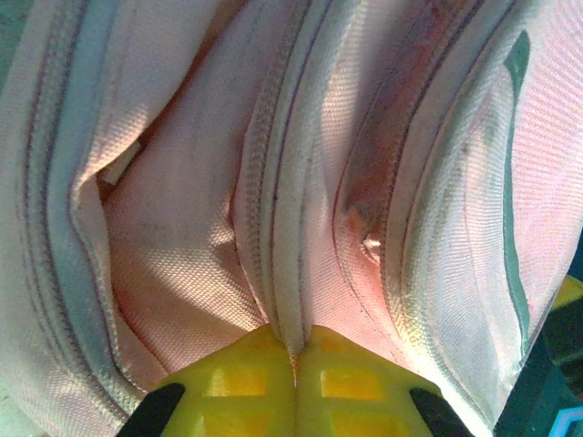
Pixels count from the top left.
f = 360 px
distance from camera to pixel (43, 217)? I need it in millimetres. 71
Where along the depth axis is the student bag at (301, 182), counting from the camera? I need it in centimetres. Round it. 8
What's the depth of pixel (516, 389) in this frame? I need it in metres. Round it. 0.64
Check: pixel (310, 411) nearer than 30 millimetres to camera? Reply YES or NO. NO
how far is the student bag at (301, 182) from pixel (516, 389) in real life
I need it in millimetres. 763
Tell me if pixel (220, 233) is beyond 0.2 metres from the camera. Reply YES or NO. NO
